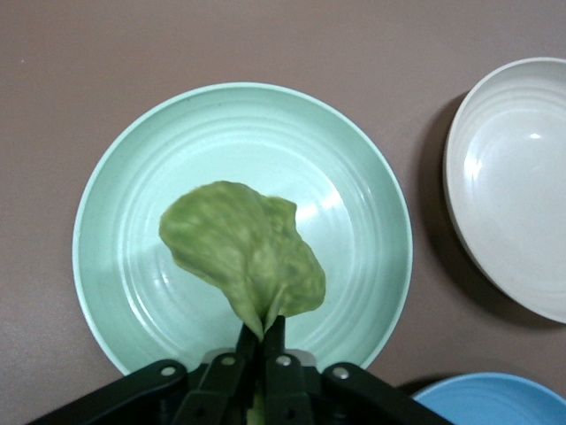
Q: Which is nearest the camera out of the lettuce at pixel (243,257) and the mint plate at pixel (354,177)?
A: the lettuce
